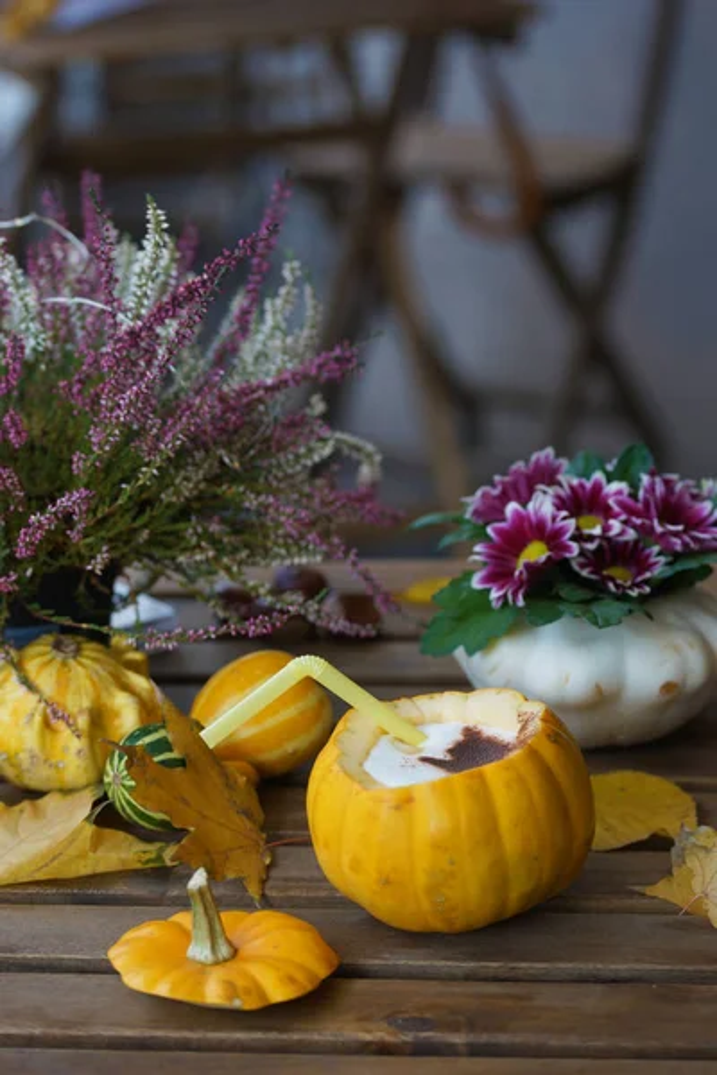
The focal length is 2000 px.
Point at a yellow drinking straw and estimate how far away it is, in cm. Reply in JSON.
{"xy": [327, 681], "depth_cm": 75.6}
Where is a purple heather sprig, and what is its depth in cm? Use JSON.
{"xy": [54, 518], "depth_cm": 89.1}
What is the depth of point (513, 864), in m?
0.77
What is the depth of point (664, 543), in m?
0.97
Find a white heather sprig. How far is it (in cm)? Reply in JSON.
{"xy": [153, 264], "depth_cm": 90.6}
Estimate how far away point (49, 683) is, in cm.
89.9
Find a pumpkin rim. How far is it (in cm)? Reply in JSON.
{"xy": [371, 733], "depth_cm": 81.0}
